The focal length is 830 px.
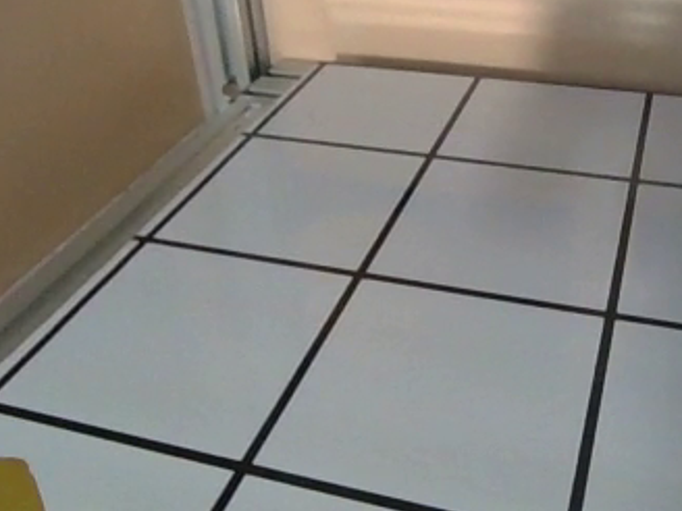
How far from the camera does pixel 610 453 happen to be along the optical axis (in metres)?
0.247

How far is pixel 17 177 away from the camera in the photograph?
410 millimetres

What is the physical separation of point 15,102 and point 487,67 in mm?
273

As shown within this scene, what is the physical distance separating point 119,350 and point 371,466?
0.110 m

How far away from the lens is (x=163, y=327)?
31.8 centimetres

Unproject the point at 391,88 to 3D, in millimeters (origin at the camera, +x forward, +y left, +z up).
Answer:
(473, -30, 97)

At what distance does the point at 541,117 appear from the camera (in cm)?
42.9

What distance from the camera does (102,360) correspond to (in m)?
0.307

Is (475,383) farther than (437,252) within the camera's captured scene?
No

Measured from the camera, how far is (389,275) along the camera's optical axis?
1.087 feet

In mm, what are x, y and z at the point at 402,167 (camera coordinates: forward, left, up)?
(401, -31, 43)

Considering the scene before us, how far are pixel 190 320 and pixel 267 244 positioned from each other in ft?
0.177

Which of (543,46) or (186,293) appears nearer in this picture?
(186,293)

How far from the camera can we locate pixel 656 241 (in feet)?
1.088

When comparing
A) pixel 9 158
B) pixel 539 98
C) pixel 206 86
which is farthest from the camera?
pixel 206 86

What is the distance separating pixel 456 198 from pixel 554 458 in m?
0.153

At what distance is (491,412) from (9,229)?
0.259m

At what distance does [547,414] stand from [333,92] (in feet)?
0.883

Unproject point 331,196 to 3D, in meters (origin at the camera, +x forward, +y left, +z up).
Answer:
(0.385, 0.004, 0.028)

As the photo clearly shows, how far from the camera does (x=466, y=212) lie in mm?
363

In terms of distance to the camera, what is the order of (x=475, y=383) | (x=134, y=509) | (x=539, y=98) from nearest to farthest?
(x=134, y=509) → (x=475, y=383) → (x=539, y=98)

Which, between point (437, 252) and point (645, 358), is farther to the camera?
point (437, 252)

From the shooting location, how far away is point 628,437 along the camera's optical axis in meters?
0.252
